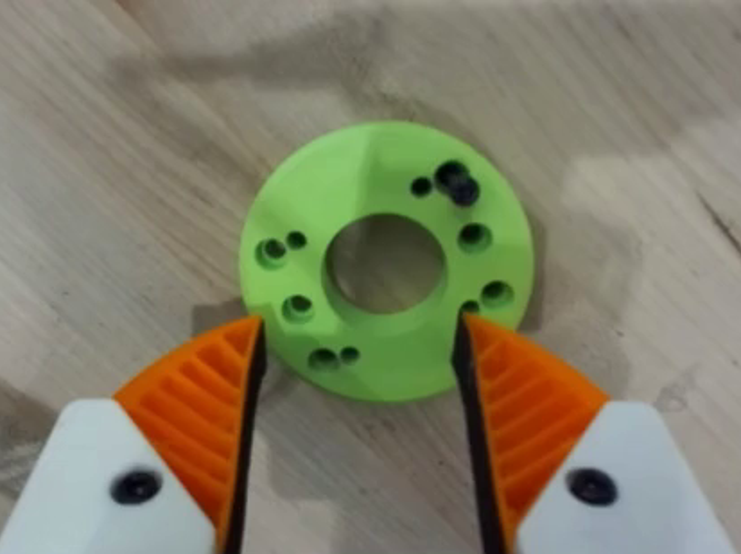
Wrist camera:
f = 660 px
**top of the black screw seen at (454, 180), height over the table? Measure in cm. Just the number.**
2.1

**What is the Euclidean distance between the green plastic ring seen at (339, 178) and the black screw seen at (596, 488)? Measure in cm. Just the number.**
11.4

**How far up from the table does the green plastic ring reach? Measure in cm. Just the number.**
2.0

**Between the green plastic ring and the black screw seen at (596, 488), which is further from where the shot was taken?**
green plastic ring

